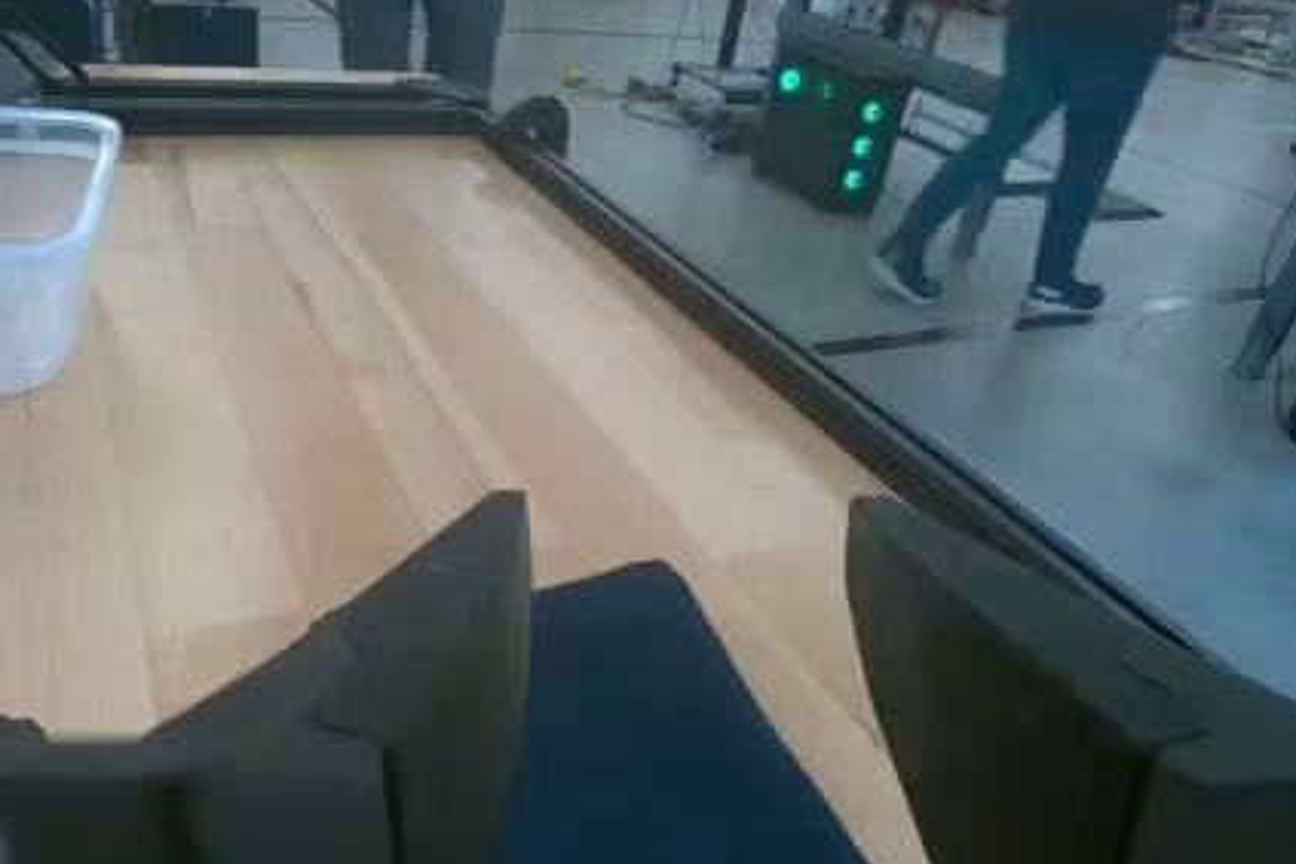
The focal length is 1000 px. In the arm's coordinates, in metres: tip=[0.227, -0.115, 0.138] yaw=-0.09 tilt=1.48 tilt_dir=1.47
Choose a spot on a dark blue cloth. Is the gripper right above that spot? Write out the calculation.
Dark blue cloth: at (678, 837)
Going straight down, the gripper lands: below the picture
Offset right in the picture ≈ 0.031 m
Offset up in the picture ≈ 0.069 m
Picture right, in the arm's axes = (cos(yaw), sin(yaw)) = (cos(-0.09), sin(-0.09)) = (0.996, -0.090)
Picture up, in the arm's axes = (-sin(yaw), cos(yaw)) = (0.090, 0.996)
Move = offset right * picture right + offset up * picture up = 0.031 * (0.996, -0.090) + 0.069 * (0.090, 0.996) = (0.037, 0.066) m
Goal = tip + move = (0.227, -0.115) + (0.037, 0.066) = (0.264, -0.049) m
Distance to move = sqrt(0.037^2 + 0.066^2) = 0.076 m
Lined up (within 0.02 m)? 0.076 >= 0.02, so no
